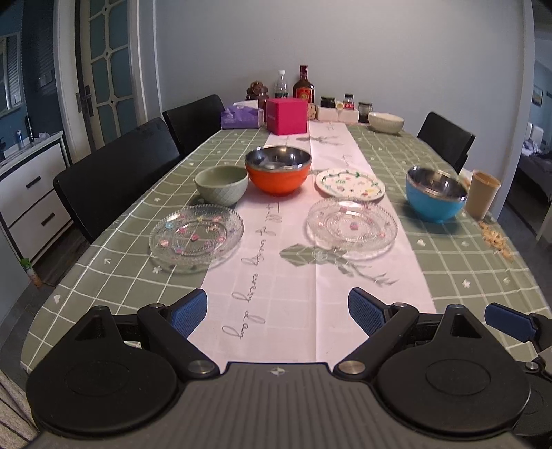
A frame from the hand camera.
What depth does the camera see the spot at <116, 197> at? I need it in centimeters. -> About 46.3 cm
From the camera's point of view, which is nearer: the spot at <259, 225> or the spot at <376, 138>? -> The spot at <259, 225>
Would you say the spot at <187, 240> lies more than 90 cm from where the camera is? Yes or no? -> No
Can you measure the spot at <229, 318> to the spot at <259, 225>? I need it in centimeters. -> About 18.3 cm
